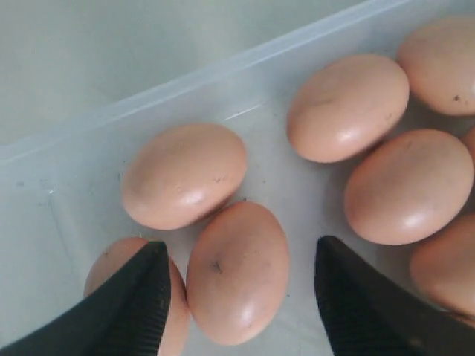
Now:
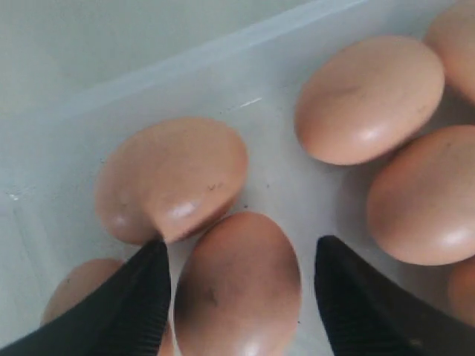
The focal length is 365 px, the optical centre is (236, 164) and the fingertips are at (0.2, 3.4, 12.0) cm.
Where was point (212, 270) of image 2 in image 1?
[217, 247]
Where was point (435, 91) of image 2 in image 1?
[401, 100]
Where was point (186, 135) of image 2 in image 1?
[196, 138]
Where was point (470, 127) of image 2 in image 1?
[427, 130]
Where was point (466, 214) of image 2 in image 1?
[424, 201]
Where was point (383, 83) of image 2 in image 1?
[357, 94]
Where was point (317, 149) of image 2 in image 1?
[303, 149]
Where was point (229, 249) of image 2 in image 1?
[231, 230]
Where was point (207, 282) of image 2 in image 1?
[213, 256]
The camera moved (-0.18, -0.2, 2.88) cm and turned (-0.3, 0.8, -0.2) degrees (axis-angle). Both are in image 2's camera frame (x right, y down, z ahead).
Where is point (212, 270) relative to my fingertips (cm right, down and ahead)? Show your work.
Same point in image 1: (217, 247)
Lens distortion: small
With the camera's turn undone = (217, 247) rotated by (0.3, -0.8, 0.2) degrees = (212, 245)
Parallax in y = 245 - 270 = -25 px
Pixels from centre = 245 - 164 = 81 px
Depth = (focal length × move down - pixels from centre × move ahead) / parallax = (365 × (-0.2) - 81 × 2.88) / (-25) = (-73 - 233.28) / (-25) = -306.28 / (-25) = 12.3 cm
Right of the camera = (x - centre x) × depth / focal length = (212 - 236) × 12.3 / 365 = -0.8 cm
Down from the camera = (y - centre y) × depth / focal length = (270 - 164) × 12.3 / 365 = 3.6 cm
Offset = (right, down, depth) - fingertips = (-0.8, 3.6, 12.3) - (0.2, 3.4, 12.0) = (-1.0, 0.2, 0.3) cm
Would closing now pinch that exact spot? yes
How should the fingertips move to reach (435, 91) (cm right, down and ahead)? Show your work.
Same point in image 1: (401, 100)
Lens distortion: small
With the camera's turn undone = (401, 100) rotated by (0.3, -0.8, 0.2) degrees = (395, 99)
Parallax in x = 395 - 435 = -40 px
Pixels from centre = 395 - 236 = 159 px
Depth = (focal length × move right - pixels from centre × move ahead) / parallax = (365 × (-0.18) - 159 × 2.88) / (-40) = (-65.7 - 457.92) / (-40) = -523.62 / (-40) = 13.1 cm
Right of the camera = (x - centre x) × depth / focal length = (435 - 236) × 13.1 / 365 = 7.1 cm
Down from the camera = (y - centre y) × depth / focal length = (91 - 164) × 13.1 / 365 = -2.6 cm
Offset = (right, down, depth) - fingertips = (7.1, -2.6, 13.1) - (0.2, 3.4, 12.0) = (6.9, -6.0, 1.1) cm
Would closing now pinch that exact spot? no
